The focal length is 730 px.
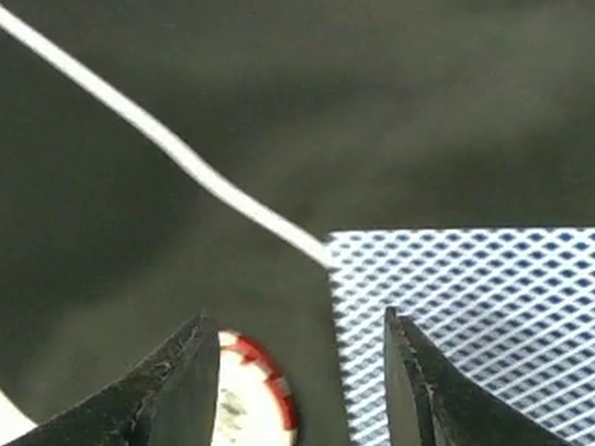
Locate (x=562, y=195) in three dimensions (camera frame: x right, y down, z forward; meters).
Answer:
(0.055, -0.006, 0.149)

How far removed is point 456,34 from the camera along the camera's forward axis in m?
0.153

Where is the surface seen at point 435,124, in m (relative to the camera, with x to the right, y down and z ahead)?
(0.030, -0.022, 0.160)

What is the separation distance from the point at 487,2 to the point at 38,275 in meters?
0.168

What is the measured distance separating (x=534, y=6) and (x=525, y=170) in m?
0.033

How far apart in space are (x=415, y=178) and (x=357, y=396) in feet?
0.199

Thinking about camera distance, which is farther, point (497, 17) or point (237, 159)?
point (237, 159)

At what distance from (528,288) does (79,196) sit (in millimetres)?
136

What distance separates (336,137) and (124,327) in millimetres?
98

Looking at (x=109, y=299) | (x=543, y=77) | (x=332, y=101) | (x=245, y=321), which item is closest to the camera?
(x=543, y=77)

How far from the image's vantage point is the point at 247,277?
0.198 meters

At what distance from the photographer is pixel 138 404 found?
0.099 m

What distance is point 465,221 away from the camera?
16.2 cm

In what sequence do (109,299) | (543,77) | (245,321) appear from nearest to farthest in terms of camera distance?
(543,77) → (245,321) → (109,299)

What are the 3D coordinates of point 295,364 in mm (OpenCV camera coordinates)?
(0, 38, 197)

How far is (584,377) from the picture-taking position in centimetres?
15.6

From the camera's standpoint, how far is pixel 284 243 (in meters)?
0.189

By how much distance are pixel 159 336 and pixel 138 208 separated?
40mm

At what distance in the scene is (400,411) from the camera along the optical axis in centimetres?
12.5

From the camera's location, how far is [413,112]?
0.163 metres

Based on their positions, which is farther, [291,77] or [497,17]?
[291,77]

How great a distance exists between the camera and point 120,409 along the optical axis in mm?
98

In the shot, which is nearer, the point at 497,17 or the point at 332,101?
the point at 497,17
